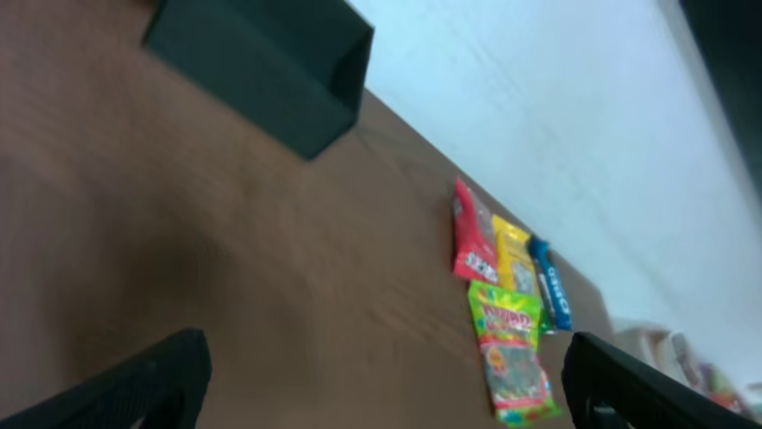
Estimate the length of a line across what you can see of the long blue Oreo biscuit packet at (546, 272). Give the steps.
Real size ≈ 16.9 cm
Endpoints: (534, 234), (565, 329)
Apparent size = √((565 - 534)² + (329 - 234)²) = 100 px
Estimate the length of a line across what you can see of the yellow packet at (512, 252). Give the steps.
Real size ≈ 12.0 cm
Endpoints: (507, 222), (520, 292)
Apparent size = √((520 - 507)² + (292 - 222)²) = 71 px
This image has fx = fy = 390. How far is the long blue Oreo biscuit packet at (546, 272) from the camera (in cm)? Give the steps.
Depth = focal length × real size / apparent size = 390 × 16.9 / 100 = 65.9 cm
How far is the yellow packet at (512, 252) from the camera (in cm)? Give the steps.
Depth = focal length × real size / apparent size = 390 × 12.0 / 71 = 65.9 cm
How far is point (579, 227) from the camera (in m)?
0.845
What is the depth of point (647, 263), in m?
0.954
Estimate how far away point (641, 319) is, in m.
1.176
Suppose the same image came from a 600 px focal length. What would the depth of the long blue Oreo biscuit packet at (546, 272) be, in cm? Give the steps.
Depth = focal length × real size / apparent size = 600 × 16.9 / 100 = 101.4 cm
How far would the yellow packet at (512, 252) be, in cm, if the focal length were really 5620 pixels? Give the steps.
Depth = focal length × real size / apparent size = 5620 × 12.0 / 71 = 949.9 cm
